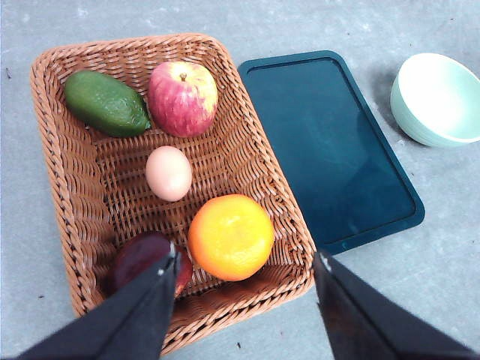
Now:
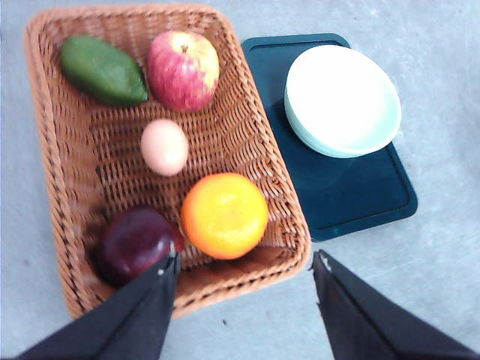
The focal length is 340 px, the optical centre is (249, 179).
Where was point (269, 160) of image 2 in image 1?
[271, 179]
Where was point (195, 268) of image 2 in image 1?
[205, 292]
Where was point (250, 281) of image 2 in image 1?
[261, 302]
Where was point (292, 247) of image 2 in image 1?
[300, 265]
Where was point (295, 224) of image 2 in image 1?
[301, 241]
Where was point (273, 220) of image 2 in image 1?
[279, 238]
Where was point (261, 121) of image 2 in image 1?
[261, 141]
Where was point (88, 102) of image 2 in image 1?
[93, 134]
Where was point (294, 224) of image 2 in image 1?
[300, 241]
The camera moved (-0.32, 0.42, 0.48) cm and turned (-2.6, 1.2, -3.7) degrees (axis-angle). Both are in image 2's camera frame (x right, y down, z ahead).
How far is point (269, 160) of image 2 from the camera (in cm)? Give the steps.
Match in image 1: (271, 179)
Lens distortion: small
Corrected for the turn = (271, 179) rotated by (2.6, -1.2, 3.7) degrees = (264, 165)
Shift in x = 264 - 269 = -5 px, too small to triangulate
Depth by eye ≈ 32.7 cm
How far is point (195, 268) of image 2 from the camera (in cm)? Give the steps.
Match in image 1: (205, 292)
Lens distortion: small
Corrected for the turn = (205, 292) rotated by (2.6, -1.2, 3.7) degrees = (192, 272)
Shift in y = 272 - 268 = 4 px, too small to triangulate
Depth by eye ≈ 31.8 cm
